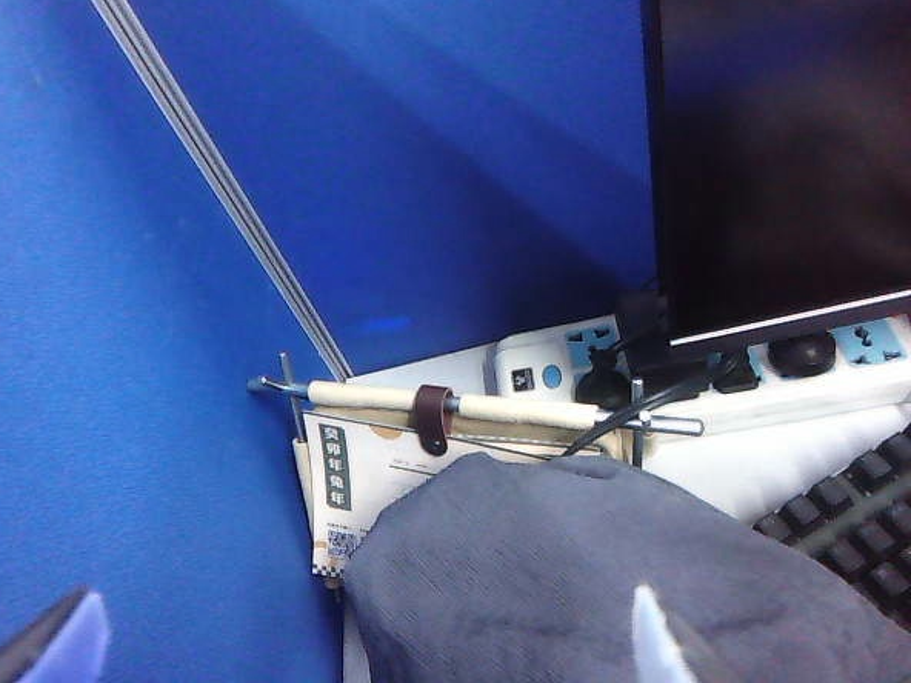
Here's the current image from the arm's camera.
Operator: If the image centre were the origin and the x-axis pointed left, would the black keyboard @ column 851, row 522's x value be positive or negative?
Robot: negative
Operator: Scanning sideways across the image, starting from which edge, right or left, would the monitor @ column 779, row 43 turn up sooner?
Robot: right
